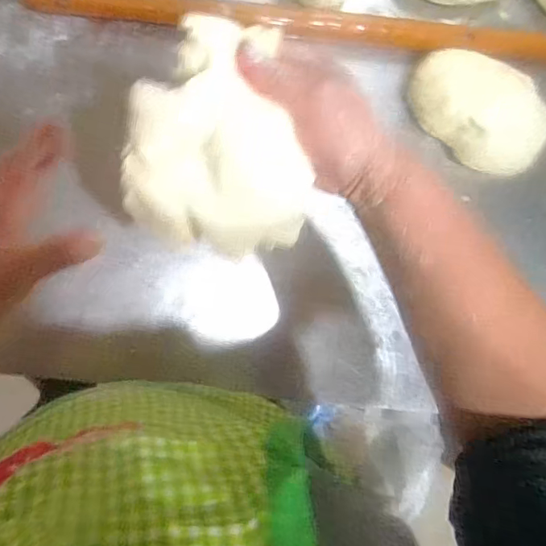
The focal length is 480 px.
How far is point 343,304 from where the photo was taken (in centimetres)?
57.2

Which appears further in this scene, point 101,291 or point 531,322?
point 101,291

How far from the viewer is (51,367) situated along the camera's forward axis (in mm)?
494

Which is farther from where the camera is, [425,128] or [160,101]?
[425,128]

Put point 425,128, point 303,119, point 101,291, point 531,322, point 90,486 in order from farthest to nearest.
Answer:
point 425,128 → point 101,291 → point 531,322 → point 303,119 → point 90,486

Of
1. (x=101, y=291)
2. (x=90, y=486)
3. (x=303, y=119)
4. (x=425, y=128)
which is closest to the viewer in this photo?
(x=90, y=486)

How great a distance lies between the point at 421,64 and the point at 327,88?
340mm

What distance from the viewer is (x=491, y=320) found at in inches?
12.46

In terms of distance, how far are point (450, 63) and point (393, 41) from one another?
69 mm

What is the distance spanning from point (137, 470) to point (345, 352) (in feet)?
1.18

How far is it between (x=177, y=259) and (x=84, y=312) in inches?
4.58

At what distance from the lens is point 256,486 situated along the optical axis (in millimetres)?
256

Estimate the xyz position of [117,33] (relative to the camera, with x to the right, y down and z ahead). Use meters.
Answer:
(-0.178, -0.272, 0.513)

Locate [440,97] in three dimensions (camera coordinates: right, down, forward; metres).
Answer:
(0.184, -0.198, 0.557)

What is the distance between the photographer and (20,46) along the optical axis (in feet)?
1.59

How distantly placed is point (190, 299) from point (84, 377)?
142mm

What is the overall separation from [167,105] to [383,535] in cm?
27.1

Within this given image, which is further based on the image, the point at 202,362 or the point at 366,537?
the point at 202,362

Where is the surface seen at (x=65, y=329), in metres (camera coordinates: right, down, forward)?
(-0.226, 0.061, 0.499)

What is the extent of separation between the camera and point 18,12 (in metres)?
0.47

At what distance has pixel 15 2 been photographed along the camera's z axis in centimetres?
47.2

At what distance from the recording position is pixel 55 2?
477 millimetres

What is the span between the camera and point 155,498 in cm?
24.4
